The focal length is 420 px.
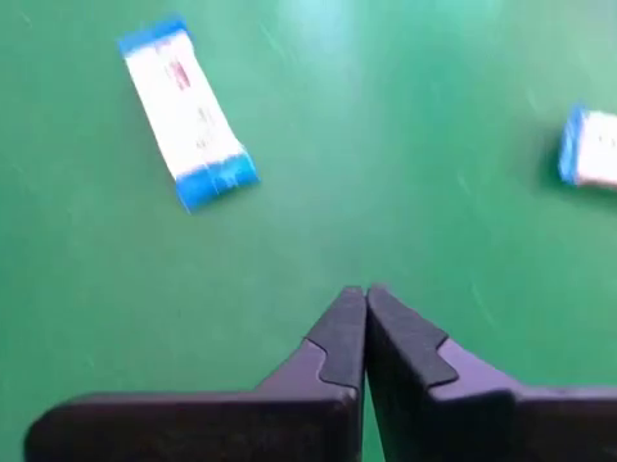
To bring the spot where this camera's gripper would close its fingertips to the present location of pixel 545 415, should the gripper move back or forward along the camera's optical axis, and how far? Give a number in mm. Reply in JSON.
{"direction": "back", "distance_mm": 75}

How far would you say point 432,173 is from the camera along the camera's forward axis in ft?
0.554

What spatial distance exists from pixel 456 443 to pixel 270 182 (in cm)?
13.8

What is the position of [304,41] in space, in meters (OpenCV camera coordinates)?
(-0.002, -0.091, 0.200)

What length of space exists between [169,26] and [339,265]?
0.470 ft

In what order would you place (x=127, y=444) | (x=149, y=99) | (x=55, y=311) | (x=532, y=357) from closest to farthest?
(x=127, y=444) → (x=532, y=357) → (x=55, y=311) → (x=149, y=99)

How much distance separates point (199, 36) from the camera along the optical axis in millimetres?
207

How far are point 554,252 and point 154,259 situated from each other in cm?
15.4

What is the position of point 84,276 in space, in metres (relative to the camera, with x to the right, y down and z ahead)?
(-0.088, 0.018, 0.167)

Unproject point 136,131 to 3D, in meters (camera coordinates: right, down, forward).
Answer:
(-0.077, -0.045, 0.190)

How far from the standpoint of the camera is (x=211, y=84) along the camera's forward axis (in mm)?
196

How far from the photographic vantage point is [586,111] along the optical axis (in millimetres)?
173

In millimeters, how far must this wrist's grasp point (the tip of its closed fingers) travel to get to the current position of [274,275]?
59

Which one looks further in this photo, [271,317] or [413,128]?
[413,128]

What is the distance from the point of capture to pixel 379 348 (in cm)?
8.3

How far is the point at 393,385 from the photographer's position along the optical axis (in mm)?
74

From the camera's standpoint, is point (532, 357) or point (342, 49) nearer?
point (532, 357)

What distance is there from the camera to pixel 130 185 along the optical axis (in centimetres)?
18.0

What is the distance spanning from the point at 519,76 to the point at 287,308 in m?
0.144

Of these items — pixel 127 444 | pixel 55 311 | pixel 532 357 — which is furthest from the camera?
pixel 55 311

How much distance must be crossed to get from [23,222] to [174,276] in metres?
0.072

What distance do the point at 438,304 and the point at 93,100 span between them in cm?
17.9

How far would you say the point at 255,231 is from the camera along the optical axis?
16.7 cm

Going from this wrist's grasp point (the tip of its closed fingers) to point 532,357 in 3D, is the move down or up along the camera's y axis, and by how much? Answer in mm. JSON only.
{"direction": "down", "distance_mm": 25}

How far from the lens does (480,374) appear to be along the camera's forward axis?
0.061 meters

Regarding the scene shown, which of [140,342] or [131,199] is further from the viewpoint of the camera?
[131,199]

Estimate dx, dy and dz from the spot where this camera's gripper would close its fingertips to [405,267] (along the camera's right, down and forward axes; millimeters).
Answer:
(21, -5, 48)
